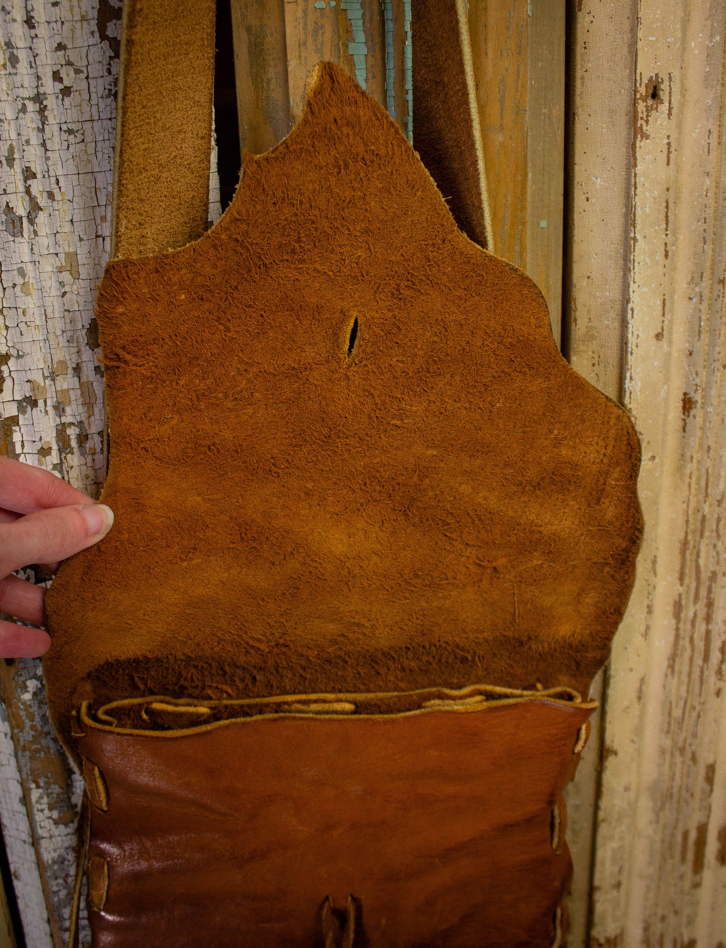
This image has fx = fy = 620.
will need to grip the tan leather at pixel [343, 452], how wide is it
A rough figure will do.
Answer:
27 cm
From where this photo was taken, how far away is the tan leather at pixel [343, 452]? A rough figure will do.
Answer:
29 cm
